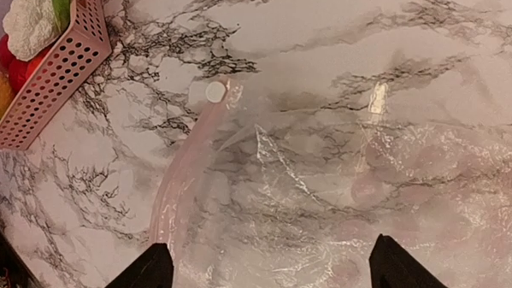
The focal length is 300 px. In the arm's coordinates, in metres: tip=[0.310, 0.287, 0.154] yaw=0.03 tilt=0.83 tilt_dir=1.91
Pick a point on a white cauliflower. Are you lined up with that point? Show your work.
White cauliflower: pixel (29, 24)
Spot straight below the gripper: (325, 225)
Error right in the picture ≈ -0.325 m
Error up in the picture ≈ 0.212 m
Picture right, in the arm's axes = (cos(yaw), sin(yaw)) = (cos(0.03), sin(0.03)) = (1.000, 0.030)
Picture up, in the arm's axes = (-sin(yaw), cos(yaw)) = (-0.030, 1.000)
Move = error right * picture right + error up * picture up = -0.325 * (1.000, 0.030) + 0.212 * (-0.030, 1.000) = (-0.331, 0.202) m
Goal = tip + move = (0.310, 0.287) + (-0.331, 0.202) = (-0.021, 0.489) m
Distance to move = sqrt((-0.331)^2 + 0.202^2) = 0.388 m
Lined up (within 0.02 m)? 0.388 >= 0.02, so no
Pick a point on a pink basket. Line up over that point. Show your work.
Pink basket: pixel (80, 49)
Spot straight below the gripper: (325, 225)
Error right in the picture ≈ -0.284 m
Error up in the picture ≈ 0.196 m
Picture right, in the arm's axes = (cos(yaw), sin(yaw)) = (cos(0.03), sin(0.03)) = (1.000, 0.030)
Picture up, in the arm's axes = (-sin(yaw), cos(yaw)) = (-0.030, 1.000)
Move = error right * picture right + error up * picture up = -0.284 * (1.000, 0.030) + 0.196 * (-0.030, 1.000) = (-0.290, 0.187) m
Goal = tip + move = (0.310, 0.287) + (-0.290, 0.187) = (0.020, 0.474) m
Distance to move = sqrt((-0.290)^2 + 0.187^2) = 0.345 m
Lined up before moving (within 0.02 m)? 0.345 >= 0.02, so no
